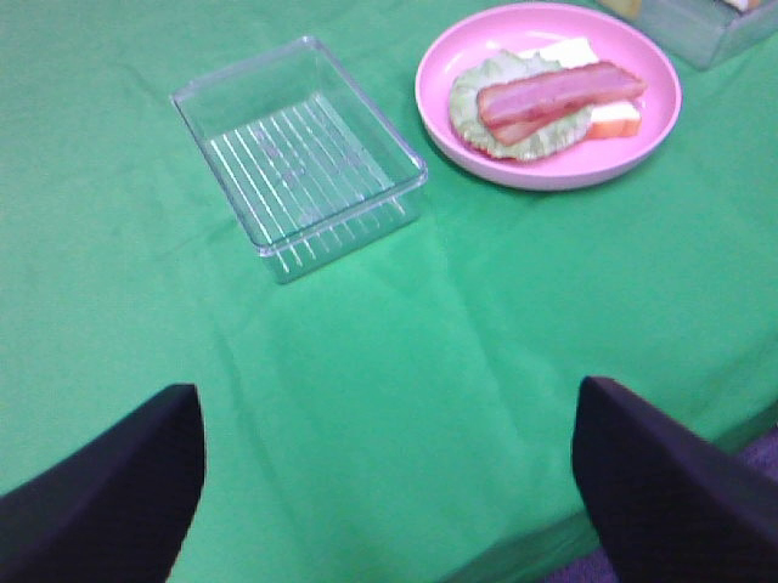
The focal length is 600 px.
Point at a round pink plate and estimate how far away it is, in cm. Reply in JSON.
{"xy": [528, 24], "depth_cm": 55.3}
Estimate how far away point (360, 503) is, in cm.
33.9
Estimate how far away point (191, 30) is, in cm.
62.2
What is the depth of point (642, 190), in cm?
45.9
